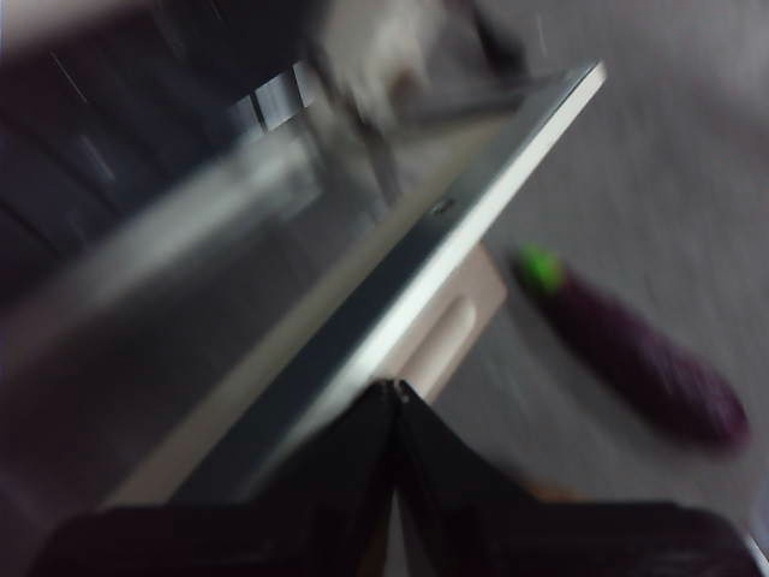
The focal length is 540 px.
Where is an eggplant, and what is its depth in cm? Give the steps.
Location: (674, 390)
Edge pixels: (607, 383), (648, 325)
Apparent size = √((648 - 607)² + (383 - 325)²) = 71 px
True size ≈ 4.4 cm
Distance from the camera = focal length · true size / apparent size = 540 · 4.4 / 71 = 33.5 cm
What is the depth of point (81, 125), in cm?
29.4
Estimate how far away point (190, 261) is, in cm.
29.6
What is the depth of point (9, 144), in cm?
27.6
